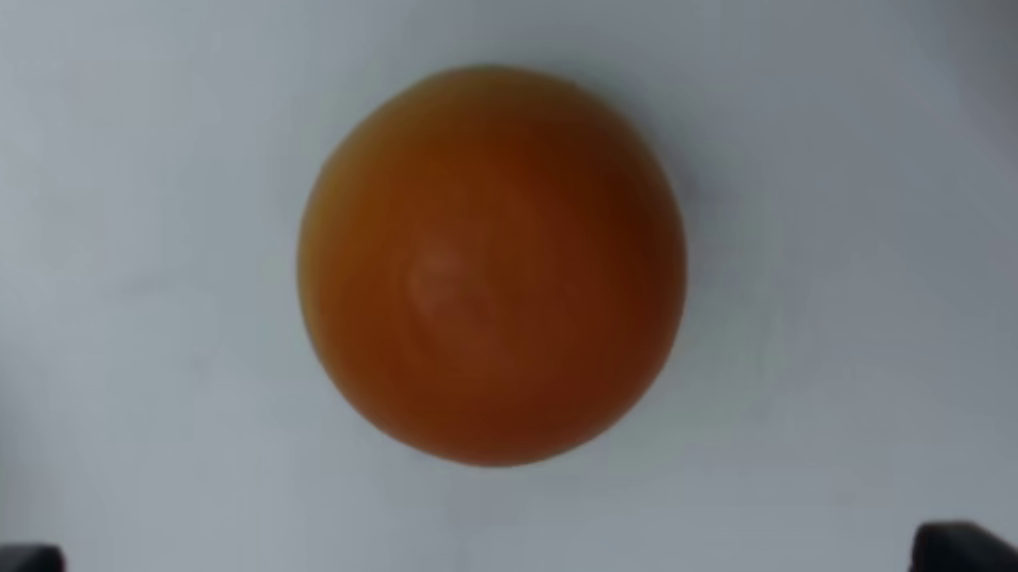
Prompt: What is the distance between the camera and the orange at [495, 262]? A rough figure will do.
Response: 179 millimeters

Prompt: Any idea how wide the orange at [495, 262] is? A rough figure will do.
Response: 63 millimeters

